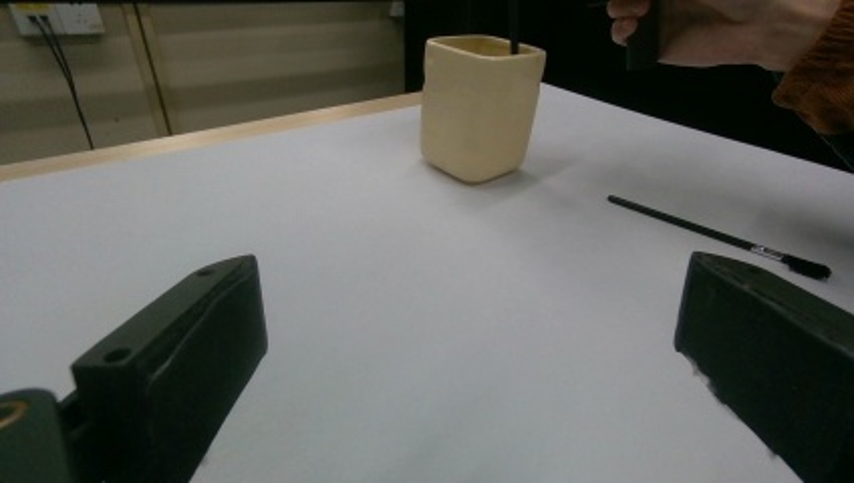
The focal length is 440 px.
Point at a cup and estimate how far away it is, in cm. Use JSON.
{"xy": [482, 81], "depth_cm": 33.9}
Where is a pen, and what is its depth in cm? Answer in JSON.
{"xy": [804, 266], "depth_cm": 31.9}
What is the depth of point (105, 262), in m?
0.269
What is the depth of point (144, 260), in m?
0.273
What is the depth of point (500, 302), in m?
0.266
